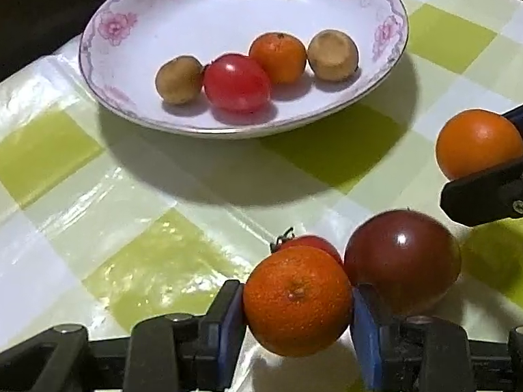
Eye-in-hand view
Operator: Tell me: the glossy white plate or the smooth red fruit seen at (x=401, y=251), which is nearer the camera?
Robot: The smooth red fruit.
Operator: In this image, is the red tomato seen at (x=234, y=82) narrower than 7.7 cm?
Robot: Yes.
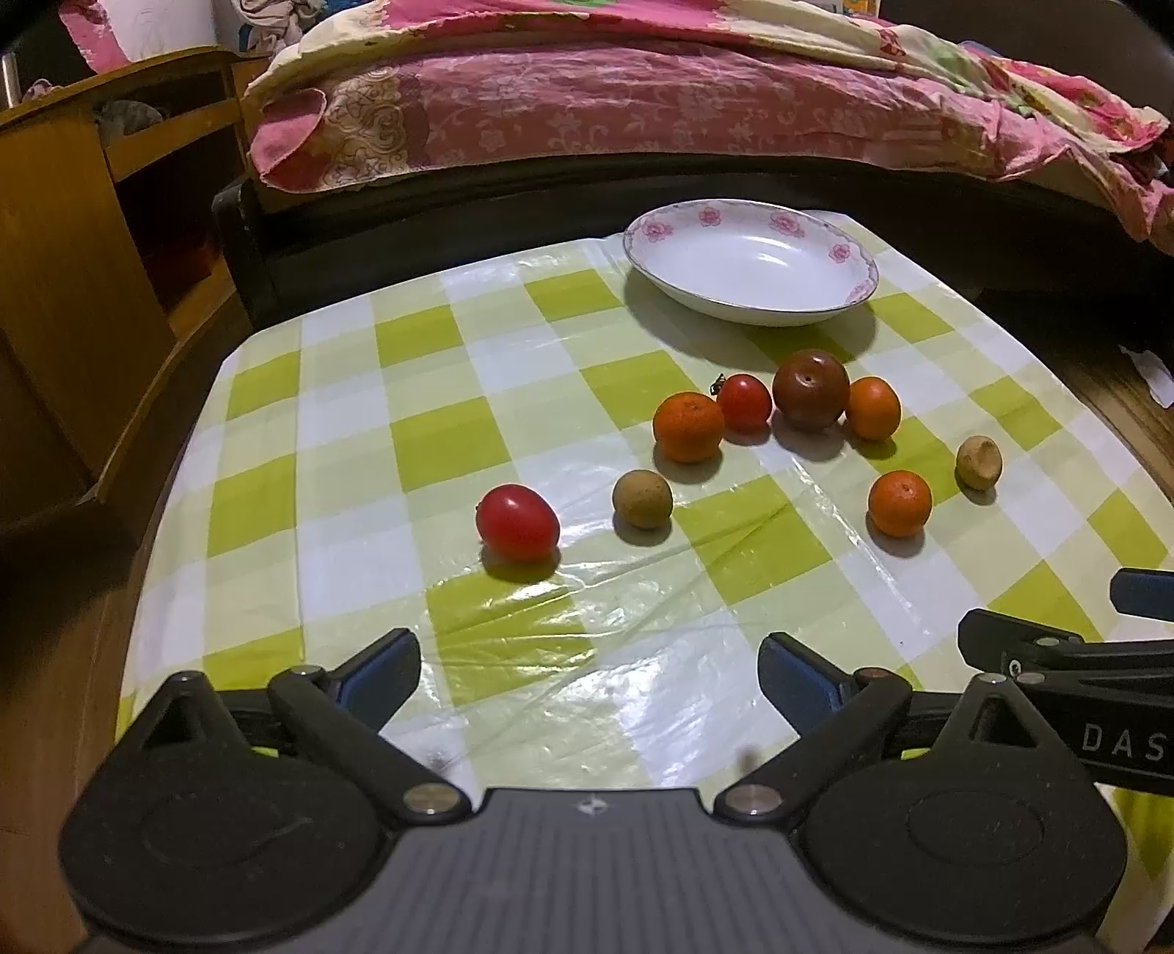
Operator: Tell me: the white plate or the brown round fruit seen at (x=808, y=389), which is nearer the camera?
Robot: The brown round fruit.
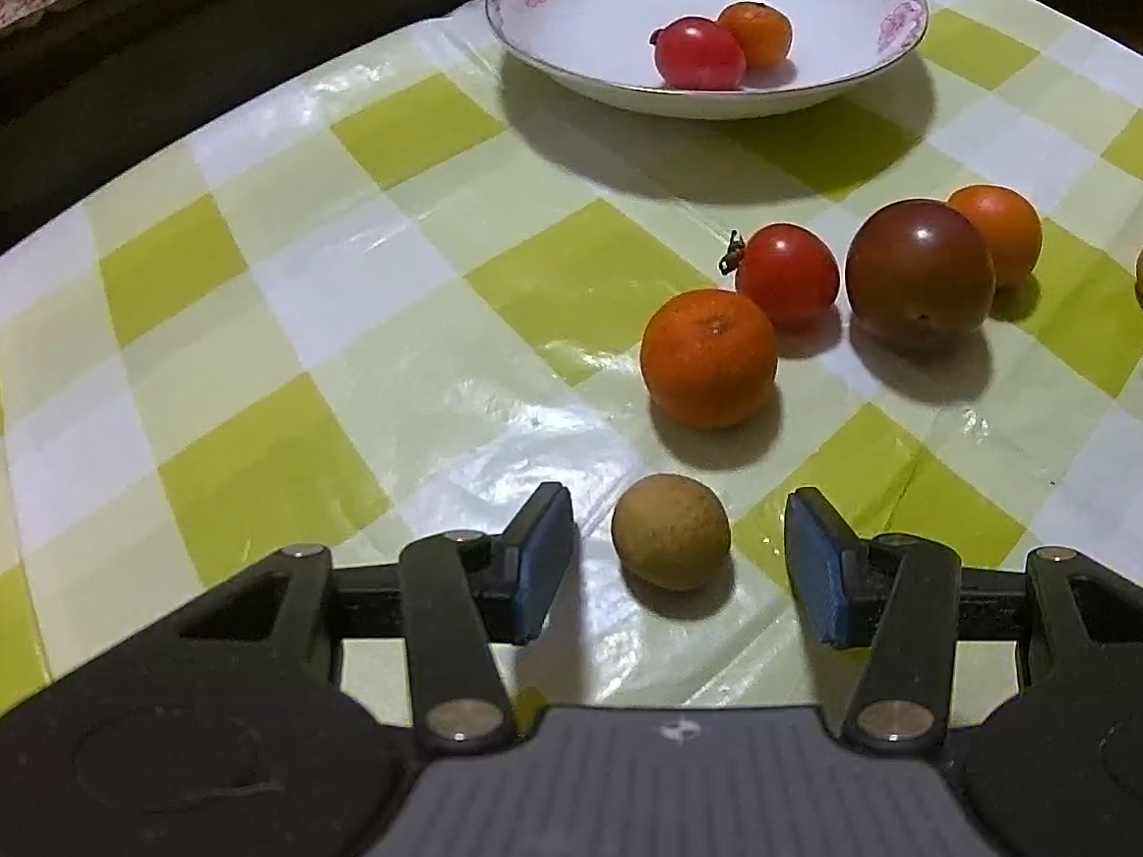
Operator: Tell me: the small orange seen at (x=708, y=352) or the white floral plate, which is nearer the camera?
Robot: The small orange.
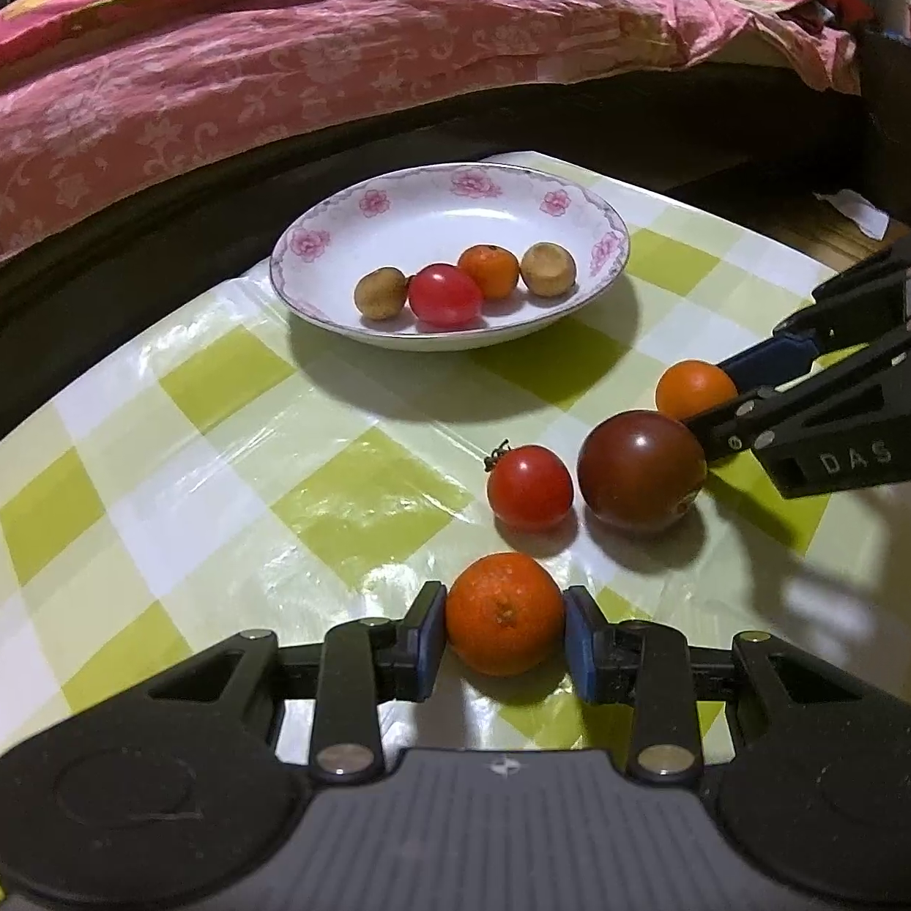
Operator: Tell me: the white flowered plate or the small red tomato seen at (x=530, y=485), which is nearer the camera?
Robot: The small red tomato.
